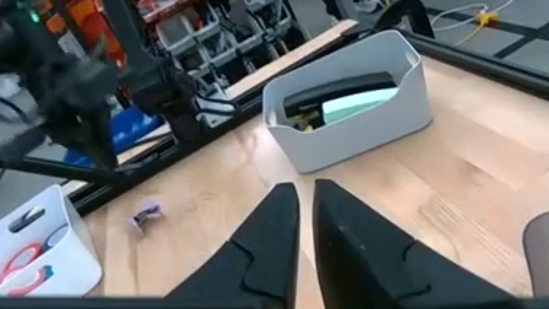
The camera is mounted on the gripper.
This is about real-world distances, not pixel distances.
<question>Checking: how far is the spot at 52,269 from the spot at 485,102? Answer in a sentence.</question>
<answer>A straight line from the spot at 52,269 to the spot at 485,102 would be 54.4 cm long.</answer>
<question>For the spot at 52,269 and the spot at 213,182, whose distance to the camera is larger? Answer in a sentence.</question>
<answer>Measured from the camera, the farther of the spot at 52,269 and the spot at 213,182 is the spot at 213,182.</answer>
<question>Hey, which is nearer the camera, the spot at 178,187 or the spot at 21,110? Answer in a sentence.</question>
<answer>Between the spot at 178,187 and the spot at 21,110, the lens is nearest to the spot at 21,110.</answer>
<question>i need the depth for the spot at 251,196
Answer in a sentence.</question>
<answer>From the lens, the spot at 251,196 is about 60.6 cm away.</answer>
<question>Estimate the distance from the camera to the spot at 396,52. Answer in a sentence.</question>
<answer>Seen from the camera, the spot at 396,52 lies at a depth of 61.0 cm.</answer>
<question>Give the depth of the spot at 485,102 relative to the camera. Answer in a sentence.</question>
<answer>Seen from the camera, the spot at 485,102 lies at a depth of 54.6 cm.</answer>
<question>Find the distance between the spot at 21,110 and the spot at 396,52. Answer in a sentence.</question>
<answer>The distance from the spot at 21,110 to the spot at 396,52 is 45.4 cm.</answer>
